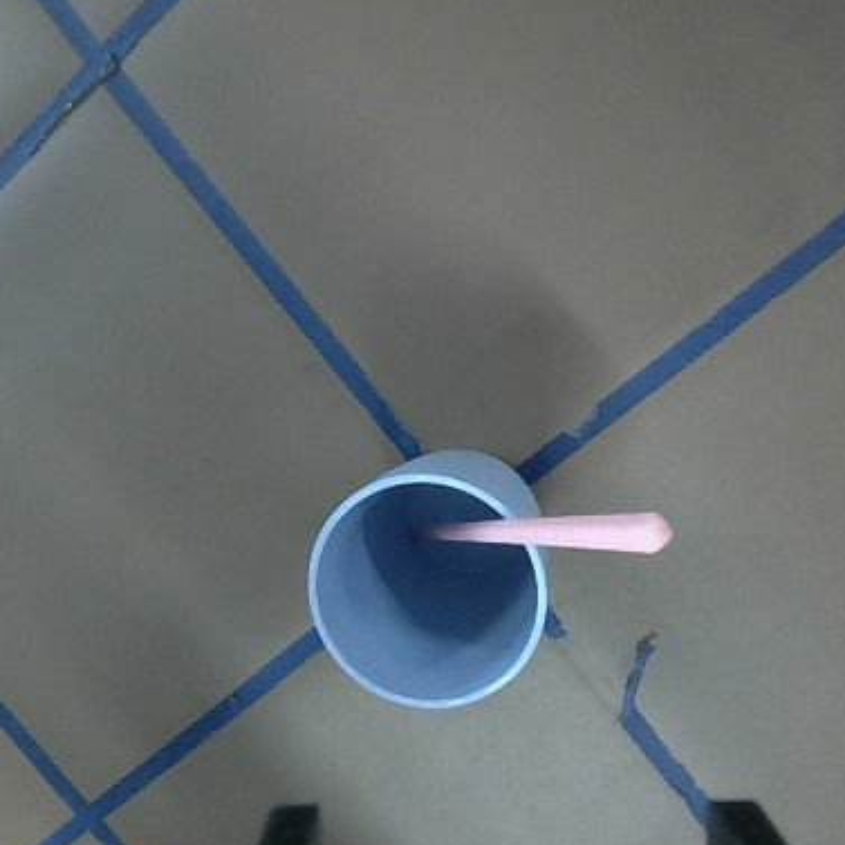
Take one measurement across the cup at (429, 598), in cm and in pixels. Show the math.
Real size ~ 8.2 cm
Edge pixels: (408, 461), (446, 707)
Size in pixels = sqrt((446 - 408)**2 + (707 - 461)**2) = 249 px
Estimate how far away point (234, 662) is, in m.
0.467
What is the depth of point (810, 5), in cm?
37.2
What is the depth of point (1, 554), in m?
0.476
